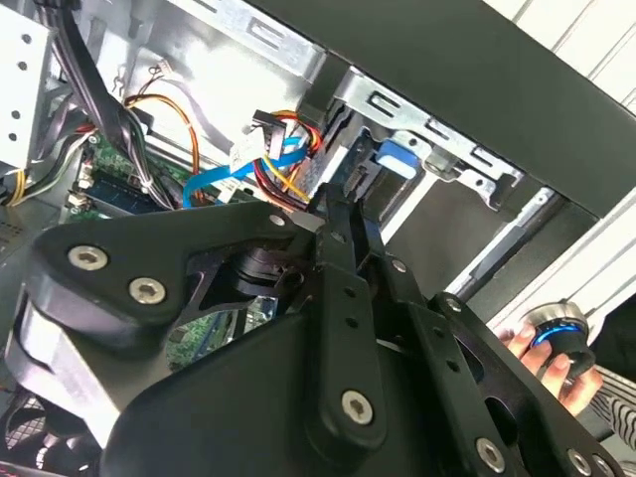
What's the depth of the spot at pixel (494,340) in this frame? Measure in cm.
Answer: Roughly 10.9 centimeters from the viewpoint.
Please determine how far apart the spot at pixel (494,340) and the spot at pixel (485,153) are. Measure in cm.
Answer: 7.6 centimeters
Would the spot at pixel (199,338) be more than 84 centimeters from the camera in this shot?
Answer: No
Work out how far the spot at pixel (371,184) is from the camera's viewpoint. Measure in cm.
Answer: Looks like 17.7 centimeters.
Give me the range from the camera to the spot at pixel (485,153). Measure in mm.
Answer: Maybe 152 millimeters.
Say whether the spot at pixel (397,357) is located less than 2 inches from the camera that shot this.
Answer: No
